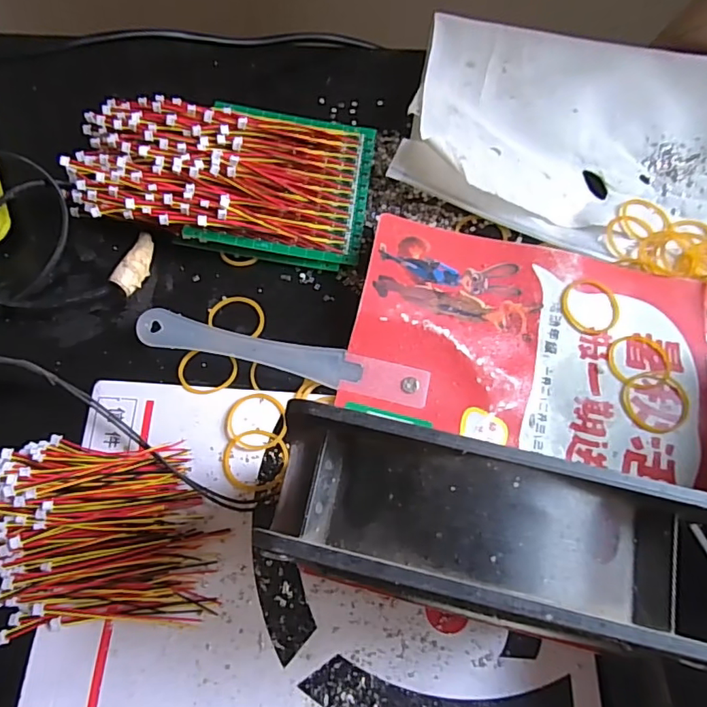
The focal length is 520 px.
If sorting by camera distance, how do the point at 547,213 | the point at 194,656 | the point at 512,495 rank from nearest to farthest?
the point at 512,495 → the point at 194,656 → the point at 547,213

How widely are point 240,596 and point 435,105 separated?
0.976 ft

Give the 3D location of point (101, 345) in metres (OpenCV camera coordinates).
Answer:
(-0.139, -0.004, 0.271)

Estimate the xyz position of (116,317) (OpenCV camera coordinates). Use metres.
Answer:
(-0.133, -0.020, 0.277)

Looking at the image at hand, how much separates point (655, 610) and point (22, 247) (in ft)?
1.137

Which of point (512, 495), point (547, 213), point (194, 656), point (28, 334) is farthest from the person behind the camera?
point (547, 213)

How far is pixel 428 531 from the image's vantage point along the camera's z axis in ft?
0.428

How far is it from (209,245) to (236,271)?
21 mm

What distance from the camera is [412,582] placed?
12.2cm

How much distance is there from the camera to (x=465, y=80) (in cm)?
35.4

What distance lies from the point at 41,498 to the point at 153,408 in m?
0.065

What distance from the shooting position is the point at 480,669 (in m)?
0.223

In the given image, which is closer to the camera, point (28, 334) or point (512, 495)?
point (512, 495)

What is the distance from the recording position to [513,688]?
221 mm

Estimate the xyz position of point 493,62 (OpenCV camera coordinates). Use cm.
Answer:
(9.2, -19.5, 36.8)

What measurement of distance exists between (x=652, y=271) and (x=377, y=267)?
0.508 feet

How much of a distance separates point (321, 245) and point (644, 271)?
0.590ft

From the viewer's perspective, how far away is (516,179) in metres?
0.312

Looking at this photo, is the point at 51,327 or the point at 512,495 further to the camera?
the point at 51,327

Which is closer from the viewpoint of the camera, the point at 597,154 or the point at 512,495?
the point at 512,495

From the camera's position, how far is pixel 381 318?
0.272 m

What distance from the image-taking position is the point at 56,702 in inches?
7.75

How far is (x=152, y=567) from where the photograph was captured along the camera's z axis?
220 mm
